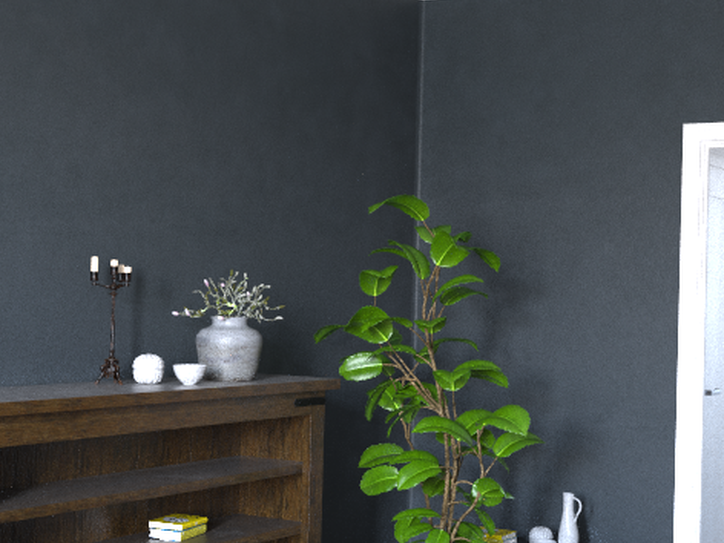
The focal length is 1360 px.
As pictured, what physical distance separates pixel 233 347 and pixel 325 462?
1277mm

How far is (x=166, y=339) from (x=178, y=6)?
49.4 inches

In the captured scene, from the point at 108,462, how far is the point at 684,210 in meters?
2.69

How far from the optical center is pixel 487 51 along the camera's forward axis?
6463 mm

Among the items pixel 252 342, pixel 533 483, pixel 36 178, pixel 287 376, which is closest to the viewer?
pixel 36 178

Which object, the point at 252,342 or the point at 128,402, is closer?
the point at 128,402

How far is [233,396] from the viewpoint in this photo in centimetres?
472

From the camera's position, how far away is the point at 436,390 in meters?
5.46

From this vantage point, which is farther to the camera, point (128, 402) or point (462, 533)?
point (462, 533)

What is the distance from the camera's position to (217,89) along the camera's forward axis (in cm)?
536

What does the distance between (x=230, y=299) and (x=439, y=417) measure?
3.18ft

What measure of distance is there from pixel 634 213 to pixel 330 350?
1483 millimetres

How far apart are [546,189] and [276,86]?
140 centimetres

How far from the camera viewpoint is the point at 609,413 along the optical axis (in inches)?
239

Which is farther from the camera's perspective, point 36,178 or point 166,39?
point 166,39

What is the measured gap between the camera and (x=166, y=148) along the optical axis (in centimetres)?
512

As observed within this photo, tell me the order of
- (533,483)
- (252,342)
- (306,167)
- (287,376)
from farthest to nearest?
(533,483) → (306,167) → (287,376) → (252,342)

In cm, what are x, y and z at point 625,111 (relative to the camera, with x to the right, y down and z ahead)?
(118, -72, 607)

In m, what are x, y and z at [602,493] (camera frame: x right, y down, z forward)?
(1.08, 1.00, 6.07)

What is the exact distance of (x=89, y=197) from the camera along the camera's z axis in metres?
4.78

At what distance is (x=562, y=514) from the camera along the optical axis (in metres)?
6.18

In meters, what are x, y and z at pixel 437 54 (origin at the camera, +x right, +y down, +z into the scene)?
(0.37, -1.05, 6.61)

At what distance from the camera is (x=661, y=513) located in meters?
5.92
